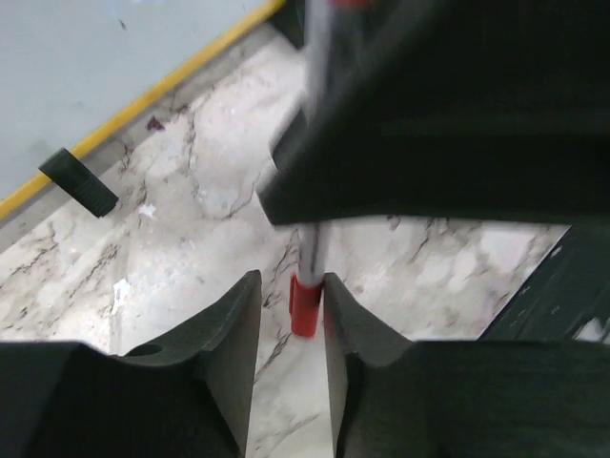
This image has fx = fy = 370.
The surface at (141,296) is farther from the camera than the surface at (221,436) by 105 millimetres.
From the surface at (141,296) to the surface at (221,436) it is 123 millimetres.
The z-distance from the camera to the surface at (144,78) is 167 millimetres.
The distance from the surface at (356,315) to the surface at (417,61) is 62 millimetres.
